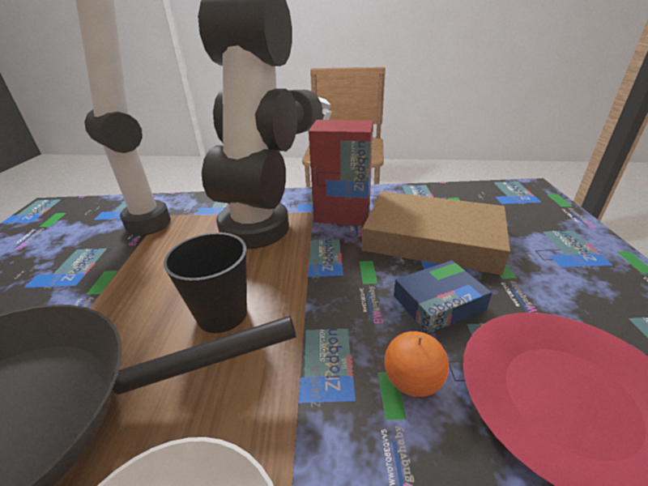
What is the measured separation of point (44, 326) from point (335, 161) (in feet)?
1.425

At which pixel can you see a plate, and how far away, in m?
[562,398], 0.334 m

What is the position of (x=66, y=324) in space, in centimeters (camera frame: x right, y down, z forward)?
(-29.7, 9.4, 40.3)

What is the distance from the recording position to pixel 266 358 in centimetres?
38.7

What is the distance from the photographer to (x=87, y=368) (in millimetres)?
380

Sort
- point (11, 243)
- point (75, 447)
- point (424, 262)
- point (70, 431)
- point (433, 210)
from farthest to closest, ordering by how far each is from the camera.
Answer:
point (11, 243) → point (433, 210) → point (424, 262) → point (70, 431) → point (75, 447)

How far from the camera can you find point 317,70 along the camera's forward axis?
6.469 ft

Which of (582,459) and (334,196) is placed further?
(334,196)

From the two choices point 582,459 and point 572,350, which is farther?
point 572,350

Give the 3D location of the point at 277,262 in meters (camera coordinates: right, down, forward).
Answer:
(-0.071, 0.029, 0.532)

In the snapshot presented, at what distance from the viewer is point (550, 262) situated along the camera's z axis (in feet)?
1.673

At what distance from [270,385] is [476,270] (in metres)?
0.324

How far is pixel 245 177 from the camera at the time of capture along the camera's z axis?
1.650 ft

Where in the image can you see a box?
(441, 296)

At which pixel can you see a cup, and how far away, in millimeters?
[216,292], 374 millimeters

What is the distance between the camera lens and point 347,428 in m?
0.321

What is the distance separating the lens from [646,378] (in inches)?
13.37

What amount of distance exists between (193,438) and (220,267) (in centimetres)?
20.7

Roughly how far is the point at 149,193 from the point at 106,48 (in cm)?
21.7

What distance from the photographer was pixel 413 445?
307 millimetres
